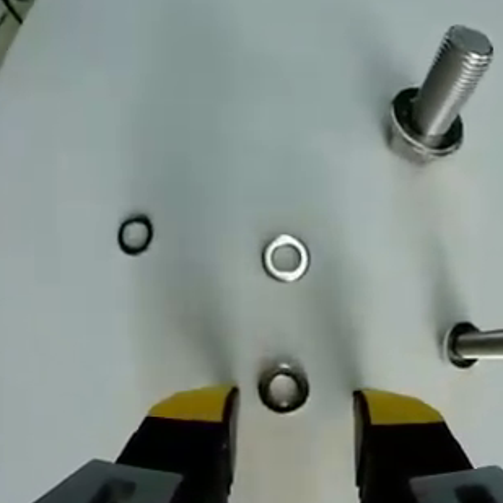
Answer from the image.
Question: Estimate the flat silver washer's real width, not how big it looks in the image. Measure in cm.
Answer: 1.9 cm

